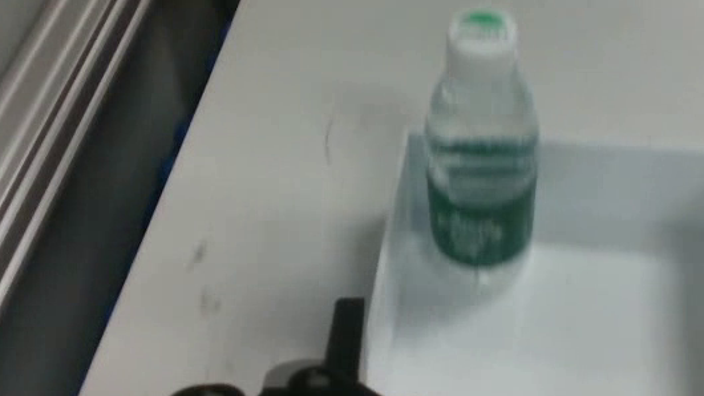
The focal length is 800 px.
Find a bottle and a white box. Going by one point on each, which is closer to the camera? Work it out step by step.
Bottle: at (481, 146), depth ≈ 38.4 cm
White box: at (606, 311), depth ≈ 46.9 cm
Compare the depths: 38.4 < 46.9
Closer: bottle
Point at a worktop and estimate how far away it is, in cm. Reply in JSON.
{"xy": [314, 59], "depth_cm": 61.5}
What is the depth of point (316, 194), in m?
0.538
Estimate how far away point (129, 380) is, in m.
0.467
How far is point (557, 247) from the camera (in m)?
0.497
